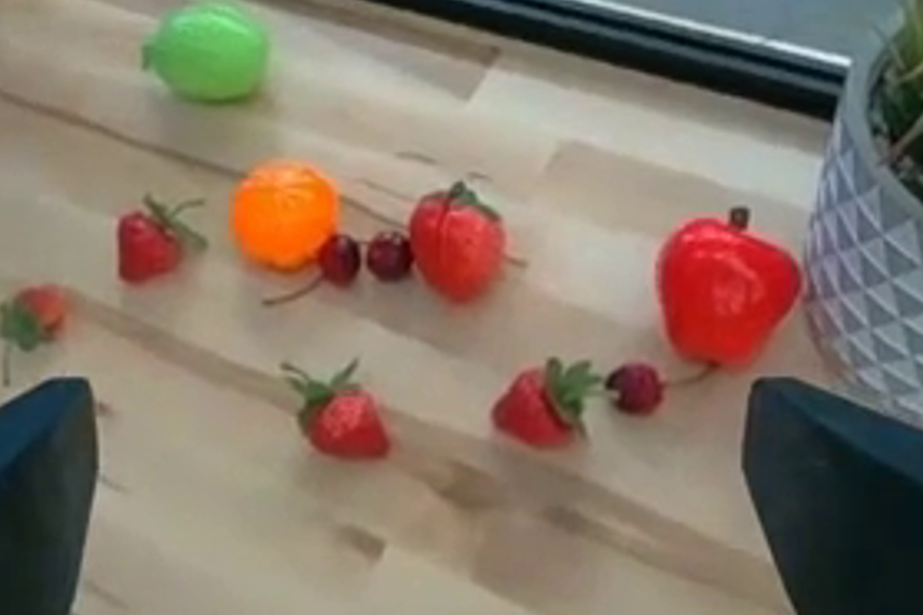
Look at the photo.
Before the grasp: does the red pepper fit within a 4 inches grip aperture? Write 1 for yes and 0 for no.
1
